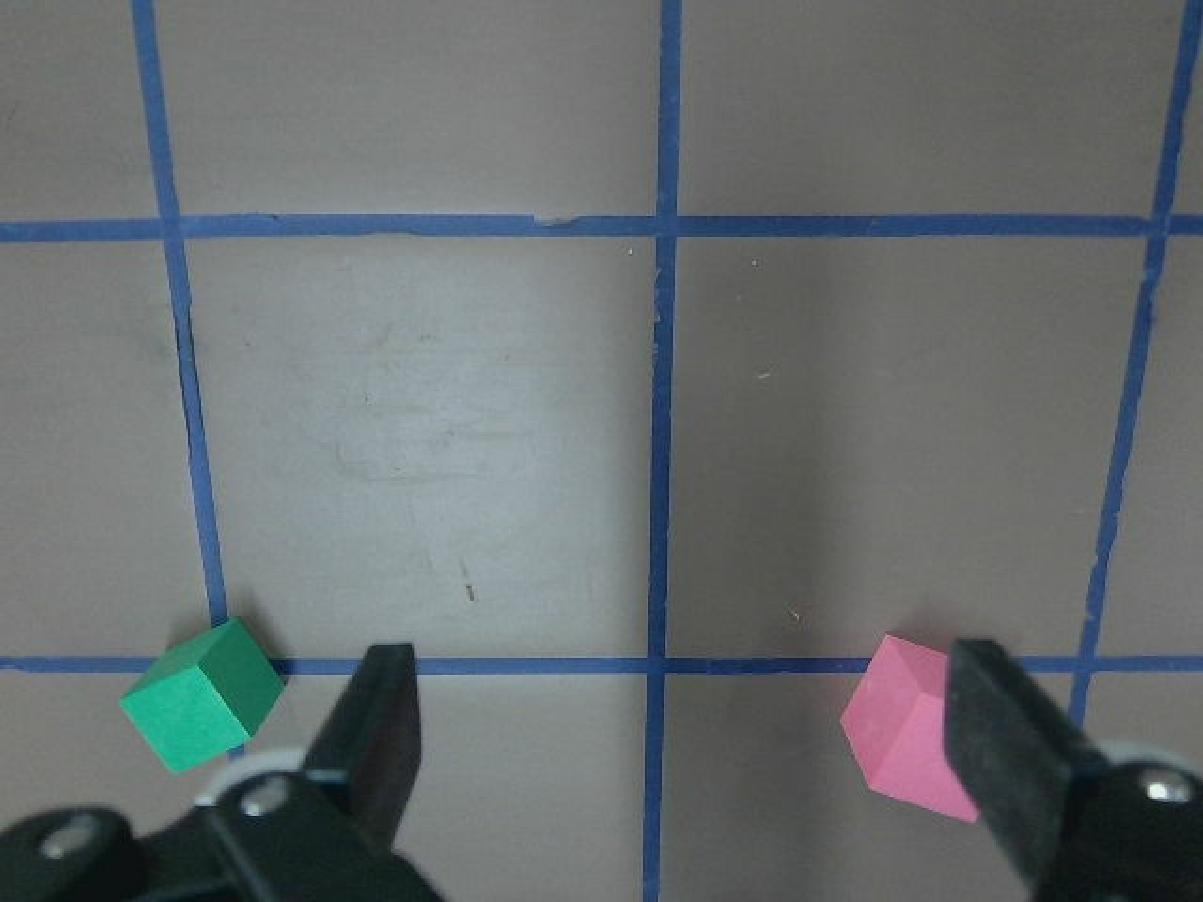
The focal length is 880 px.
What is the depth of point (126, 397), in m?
0.444
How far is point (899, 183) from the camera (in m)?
0.418
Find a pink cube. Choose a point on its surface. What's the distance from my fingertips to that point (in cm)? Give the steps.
Where the fingertips would meet: at (680, 661), depth: about 15.9 cm
Pink cube: at (891, 718), depth: about 44.2 cm
Forward = object depth - fingertip depth = 44.2 - 15.9 = 28.3 cm
Right of the fingertips: about 12.7 cm
Down from the fingertips: about 9.8 cm
Straight-line distance = sqrt(forward^2 + right^2 + down^2) = sqrt(28.3^2 + 12.7^2 + 9.8^2) = 32.5 cm
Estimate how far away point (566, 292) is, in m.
0.431
